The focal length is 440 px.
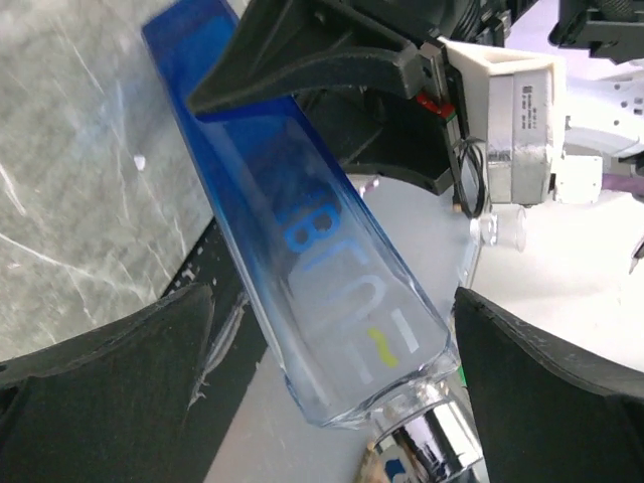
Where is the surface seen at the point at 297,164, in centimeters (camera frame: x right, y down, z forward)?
(-1.0, -3.4, 19.2)

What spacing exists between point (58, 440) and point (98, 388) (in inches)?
0.47

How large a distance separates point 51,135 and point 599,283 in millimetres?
1495

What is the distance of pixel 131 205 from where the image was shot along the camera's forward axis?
1.029 feet

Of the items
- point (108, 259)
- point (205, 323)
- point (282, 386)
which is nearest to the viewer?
point (205, 323)

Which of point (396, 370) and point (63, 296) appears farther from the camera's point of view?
point (63, 296)

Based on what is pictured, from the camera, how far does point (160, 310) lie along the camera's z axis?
11.5cm

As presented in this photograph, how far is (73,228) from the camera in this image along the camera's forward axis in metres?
0.284

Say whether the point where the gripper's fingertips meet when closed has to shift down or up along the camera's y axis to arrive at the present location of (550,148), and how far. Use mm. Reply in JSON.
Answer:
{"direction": "up", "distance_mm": 52}

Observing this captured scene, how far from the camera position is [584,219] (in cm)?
117.2

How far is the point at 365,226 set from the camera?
170 mm

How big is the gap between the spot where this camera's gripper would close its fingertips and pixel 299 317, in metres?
0.020

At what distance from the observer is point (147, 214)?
0.324 meters

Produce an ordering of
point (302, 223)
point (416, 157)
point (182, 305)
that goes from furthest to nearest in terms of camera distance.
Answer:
1. point (416, 157)
2. point (302, 223)
3. point (182, 305)

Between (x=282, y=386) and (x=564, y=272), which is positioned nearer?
(x=282, y=386)

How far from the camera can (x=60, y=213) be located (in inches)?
10.96

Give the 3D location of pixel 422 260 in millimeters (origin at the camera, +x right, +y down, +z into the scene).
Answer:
(160, 30, 685)

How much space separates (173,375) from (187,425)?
0.258 meters

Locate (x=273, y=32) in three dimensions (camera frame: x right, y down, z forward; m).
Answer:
(-0.023, -0.099, 0.207)

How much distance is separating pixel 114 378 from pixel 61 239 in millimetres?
226

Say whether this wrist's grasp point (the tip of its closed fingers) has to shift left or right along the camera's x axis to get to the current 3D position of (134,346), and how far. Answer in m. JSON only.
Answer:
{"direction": "left", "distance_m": 0.045}

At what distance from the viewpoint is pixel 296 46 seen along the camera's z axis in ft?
0.671

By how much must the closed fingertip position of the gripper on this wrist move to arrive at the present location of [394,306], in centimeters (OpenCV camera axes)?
(2.2, 0.4, 0.2)

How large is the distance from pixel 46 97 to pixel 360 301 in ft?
0.788

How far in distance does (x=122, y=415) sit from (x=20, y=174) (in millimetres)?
227

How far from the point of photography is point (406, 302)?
0.496ft

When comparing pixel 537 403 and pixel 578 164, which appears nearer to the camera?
pixel 537 403
